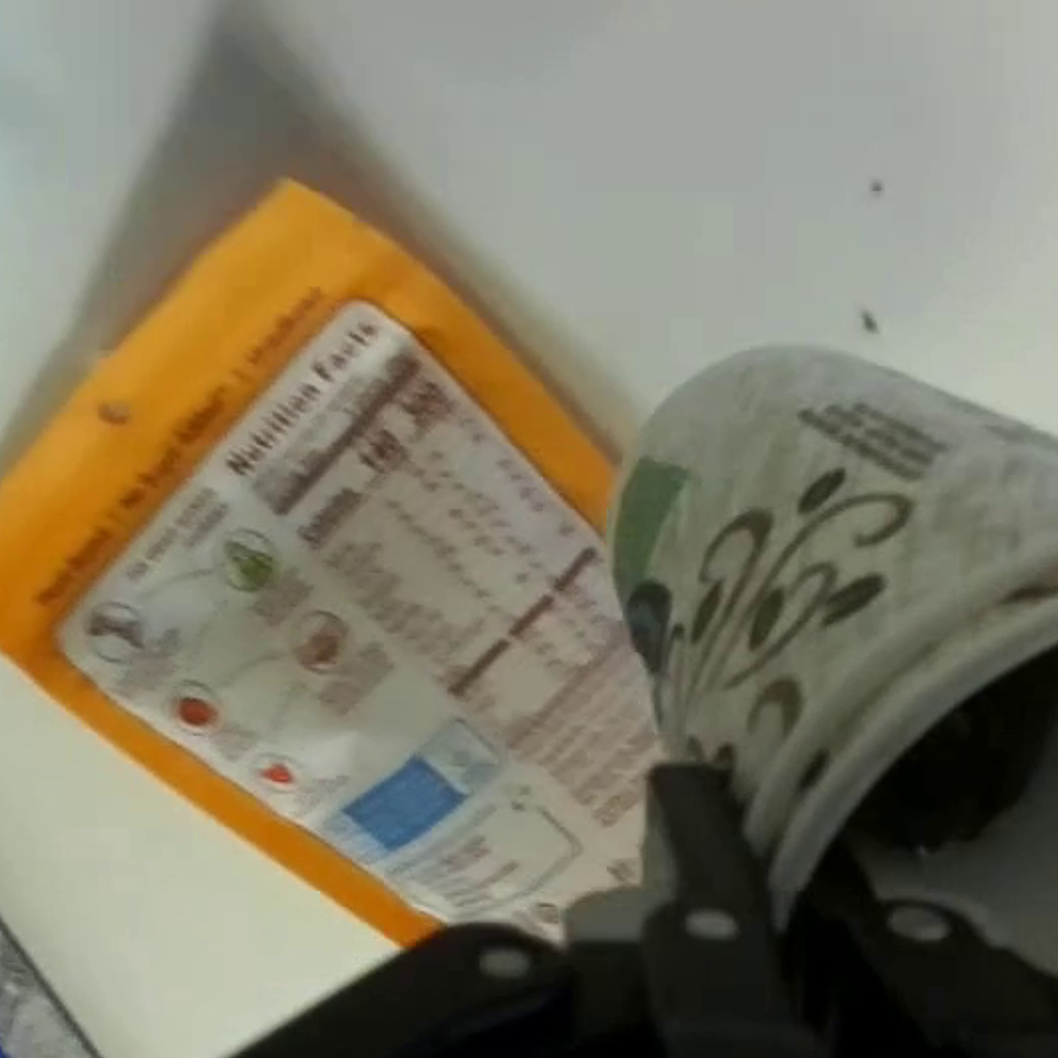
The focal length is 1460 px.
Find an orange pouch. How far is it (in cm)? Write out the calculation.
Pixel: (275, 559)
Edges: (213, 815), (537, 382)
Size in the image = √((537 - 213)² + (815 - 382)²) = 541 px
Real size ≈ 13.9 cm
Distance = focal length × real size / size in the image = 1460 × 13.9 / 541 = 37.5 cm
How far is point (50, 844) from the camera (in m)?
0.406
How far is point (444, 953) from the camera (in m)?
0.121
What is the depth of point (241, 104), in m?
0.312
